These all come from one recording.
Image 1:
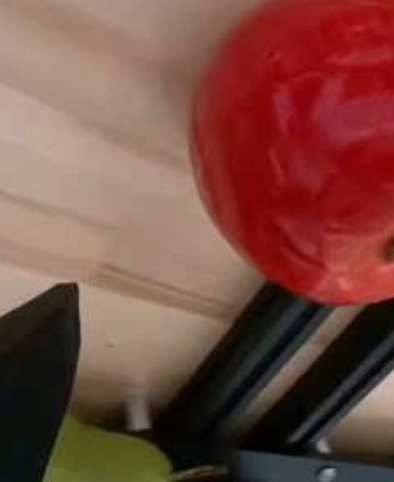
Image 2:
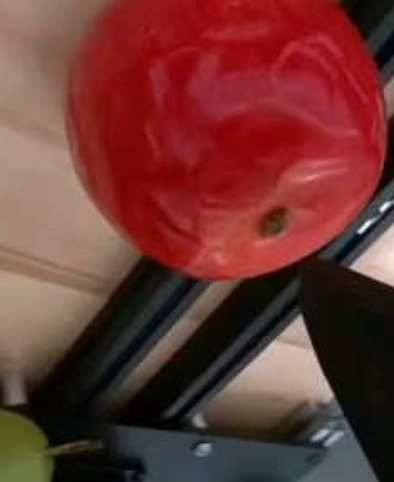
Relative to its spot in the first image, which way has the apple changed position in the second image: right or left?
Left.
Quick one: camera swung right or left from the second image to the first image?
Left.
